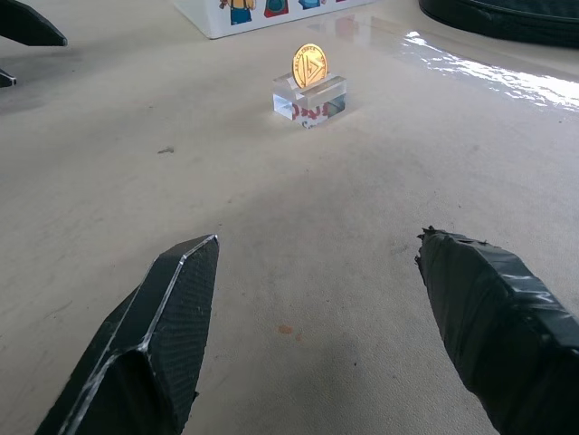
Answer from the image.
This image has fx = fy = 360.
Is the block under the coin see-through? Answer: Yes, it's clear.
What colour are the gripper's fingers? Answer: The gripper's fingers are black.
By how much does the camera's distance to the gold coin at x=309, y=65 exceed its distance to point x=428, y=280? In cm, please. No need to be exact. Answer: About 10 cm
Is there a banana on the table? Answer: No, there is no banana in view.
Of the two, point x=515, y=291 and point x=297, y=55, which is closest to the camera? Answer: Point x=515, y=291
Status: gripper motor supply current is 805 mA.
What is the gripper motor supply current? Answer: The gripper motor supply current is 805 mA.
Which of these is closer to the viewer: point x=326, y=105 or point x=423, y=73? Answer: Point x=326, y=105
